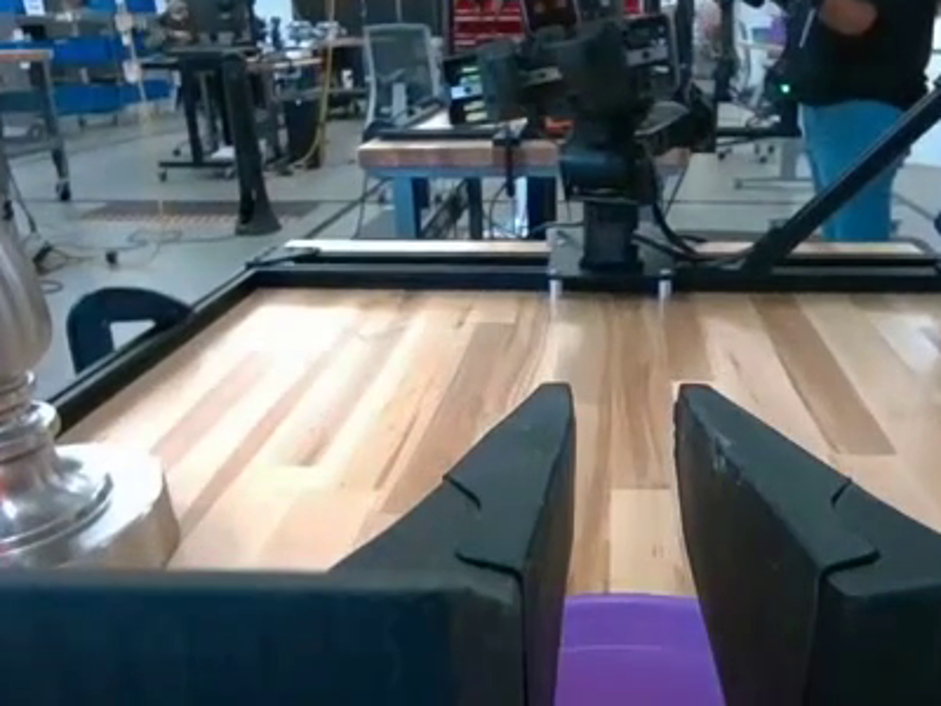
Prompt: Tell me the horizontal and vertical moves to align the end effector with the purple cup at x=633, y=662. I need it in meters. Answer in JSON. Use signs: + is right and up.
Response: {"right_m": 0.007, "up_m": -0.092}

Prompt: Report the depth value at the purple cup at x=633, y=662. I need it in meters. Answer in JSON.
Response: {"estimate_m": 0.184}

